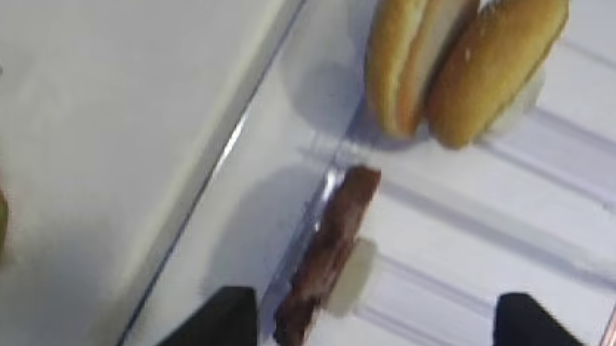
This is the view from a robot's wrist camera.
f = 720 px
For the fingers to line up with the upright patty at x=330, y=253, the hand should shift 2 cm to the left.
Along the tool axis, the upright patty at x=330, y=253 sits beyond the tool tip by 15 cm.
